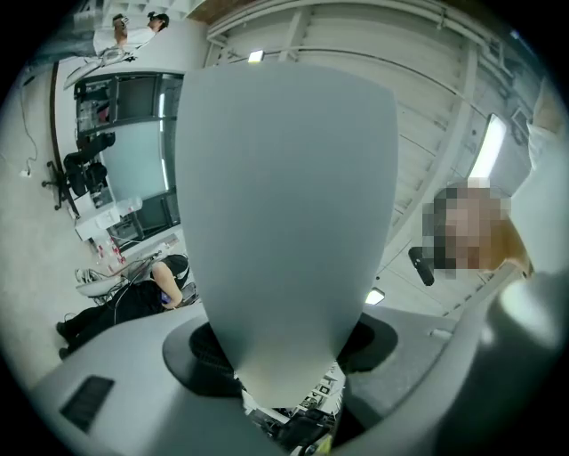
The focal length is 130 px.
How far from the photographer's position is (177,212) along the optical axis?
10.053 ft

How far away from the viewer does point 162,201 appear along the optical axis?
2590 mm

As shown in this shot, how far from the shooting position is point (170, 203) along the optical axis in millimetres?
2807

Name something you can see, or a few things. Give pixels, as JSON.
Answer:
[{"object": "folder", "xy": [285, 196]}]
